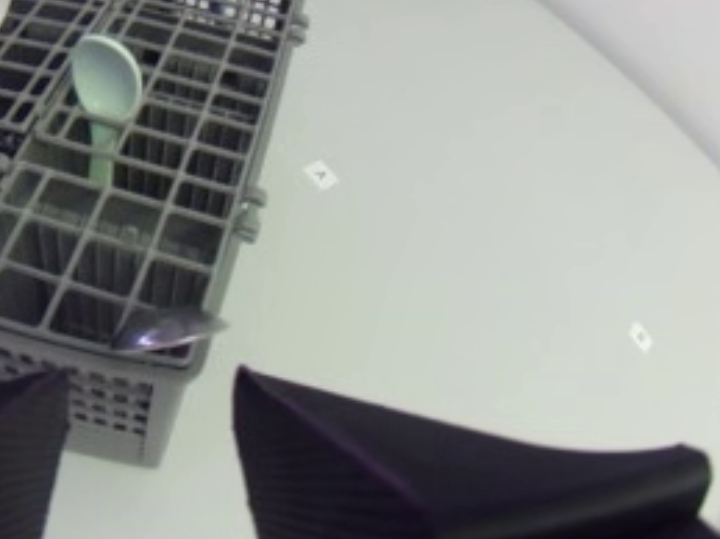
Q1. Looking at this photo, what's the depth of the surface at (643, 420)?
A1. Its depth is about 35 centimeters.

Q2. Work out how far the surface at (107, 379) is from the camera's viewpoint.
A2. Roughly 17 centimeters from the viewpoint.

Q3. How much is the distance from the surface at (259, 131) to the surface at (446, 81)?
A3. roughly 29 centimeters

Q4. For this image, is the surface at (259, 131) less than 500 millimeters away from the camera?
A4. yes

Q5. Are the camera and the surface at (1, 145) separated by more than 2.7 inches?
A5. yes

